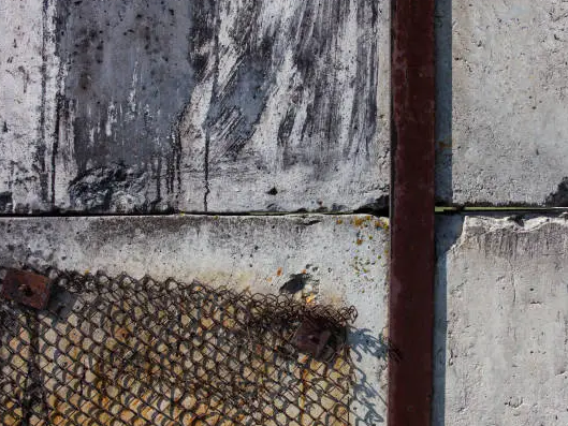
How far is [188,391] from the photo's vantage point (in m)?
2.10

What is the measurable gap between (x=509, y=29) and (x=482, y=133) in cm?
46

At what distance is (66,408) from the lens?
2.14 meters

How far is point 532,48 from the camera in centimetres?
213

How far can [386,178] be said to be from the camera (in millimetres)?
2121

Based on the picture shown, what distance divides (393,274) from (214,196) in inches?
31.7

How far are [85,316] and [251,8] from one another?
1469mm

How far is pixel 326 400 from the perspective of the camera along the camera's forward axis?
2084 mm

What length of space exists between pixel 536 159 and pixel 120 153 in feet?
5.70

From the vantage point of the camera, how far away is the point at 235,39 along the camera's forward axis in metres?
2.21

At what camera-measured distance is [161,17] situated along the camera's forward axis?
87.9 inches

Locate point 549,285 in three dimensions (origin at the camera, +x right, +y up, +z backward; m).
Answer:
(1.08, -0.30, -2.07)

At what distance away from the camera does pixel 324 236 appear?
2.12m

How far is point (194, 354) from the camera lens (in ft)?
6.97

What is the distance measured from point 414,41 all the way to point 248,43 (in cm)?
69

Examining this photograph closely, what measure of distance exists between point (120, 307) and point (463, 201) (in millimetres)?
1477

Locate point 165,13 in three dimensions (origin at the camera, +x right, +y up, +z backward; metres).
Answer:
(-0.51, 0.86, -2.23)

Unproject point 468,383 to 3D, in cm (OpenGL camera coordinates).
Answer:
(75, -69, -207)
